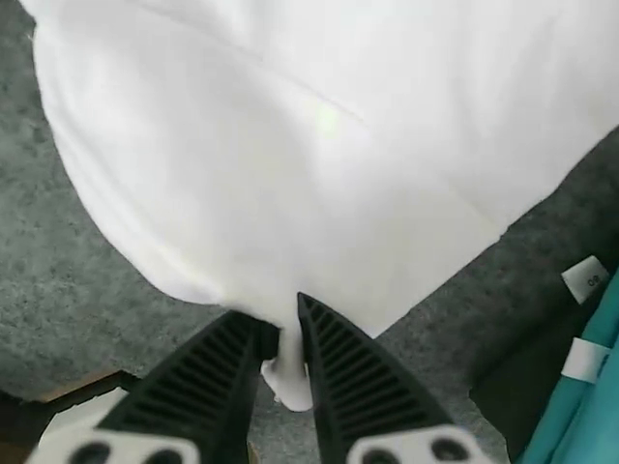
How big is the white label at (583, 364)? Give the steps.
Actual size: about 1.4 cm
Opposite edges: (578, 379), (592, 342)
Apparent size = sqrt((592 - 578)^2 + (379 - 342)^2) = 40 px
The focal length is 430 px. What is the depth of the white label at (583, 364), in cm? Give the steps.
Depth = focal length * actual size / apparent size = 430 * 1.4 / 40 = 15.1 cm
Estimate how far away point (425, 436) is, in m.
0.075
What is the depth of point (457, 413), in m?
0.218
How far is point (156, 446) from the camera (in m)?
0.072
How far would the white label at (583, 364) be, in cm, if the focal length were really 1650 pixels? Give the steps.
Depth = focal length * actual size / apparent size = 1650 * 1.4 / 40 = 57.8 cm
